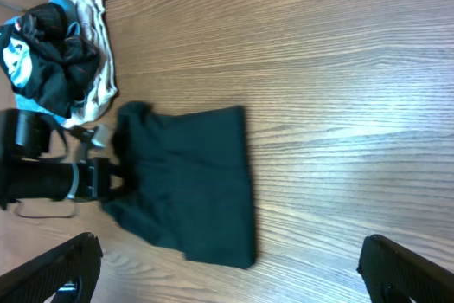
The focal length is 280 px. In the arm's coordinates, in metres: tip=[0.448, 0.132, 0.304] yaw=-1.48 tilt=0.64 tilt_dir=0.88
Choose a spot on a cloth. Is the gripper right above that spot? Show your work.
Cloth: at (185, 207)
Going straight down, the gripper lands at: (340, 174)
Offset right in the picture: about -0.257 m
Offset up in the picture: about -0.072 m
Picture right, in the arm's axes = (cos(yaw), sin(yaw)) = (cos(-1.48), sin(-1.48)) = (0.091, -0.996)
Picture up, in the arm's axes = (-sin(yaw), cos(yaw)) = (0.996, 0.091)
Move = offset right * picture right + offset up * picture up = -0.257 * (0.091, -0.996) + (-0.072) * (0.996, 0.091) = (-0.095, 0.249) m
Goal = tip + move = (0.448, 0.132) + (-0.095, 0.249) = (0.353, 0.381) m
Distance to move = sqrt((-0.095)^2 + 0.249^2) = 0.267 m
Lined up (within 0.02 m)? 0.267 >= 0.02, so no
